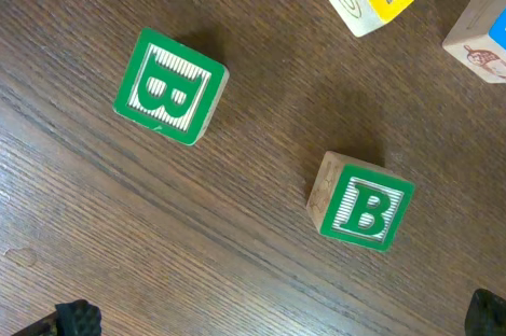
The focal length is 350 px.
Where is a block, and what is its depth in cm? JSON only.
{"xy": [175, 80], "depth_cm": 11.8}
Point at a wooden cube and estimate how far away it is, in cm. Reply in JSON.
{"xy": [366, 15], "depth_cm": 12.6}
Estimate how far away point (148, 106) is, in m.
0.119
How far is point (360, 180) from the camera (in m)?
0.132
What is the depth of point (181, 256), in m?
0.168
